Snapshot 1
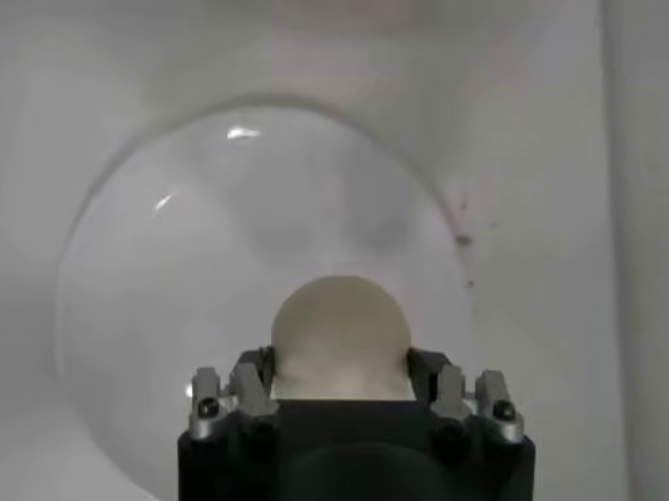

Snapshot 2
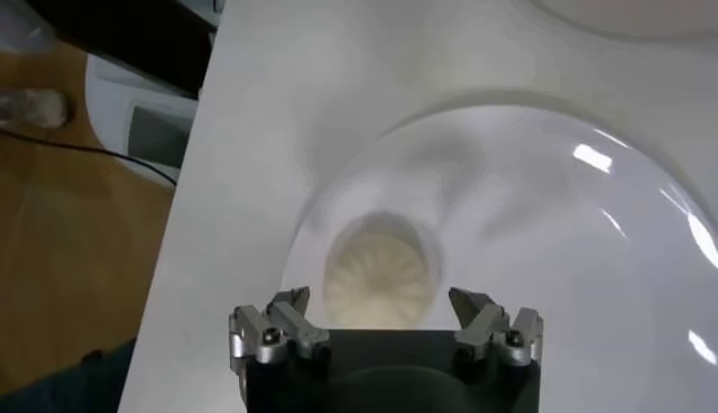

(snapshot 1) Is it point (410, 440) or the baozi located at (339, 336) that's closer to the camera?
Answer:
Point (410, 440).
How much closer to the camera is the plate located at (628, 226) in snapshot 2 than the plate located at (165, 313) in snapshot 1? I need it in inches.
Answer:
2.1 inches.
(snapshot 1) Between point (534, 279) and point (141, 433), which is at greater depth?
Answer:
Point (534, 279).
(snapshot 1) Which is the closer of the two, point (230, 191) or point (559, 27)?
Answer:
Point (230, 191).
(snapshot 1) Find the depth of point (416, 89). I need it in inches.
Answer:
Approximately 14.3 inches.
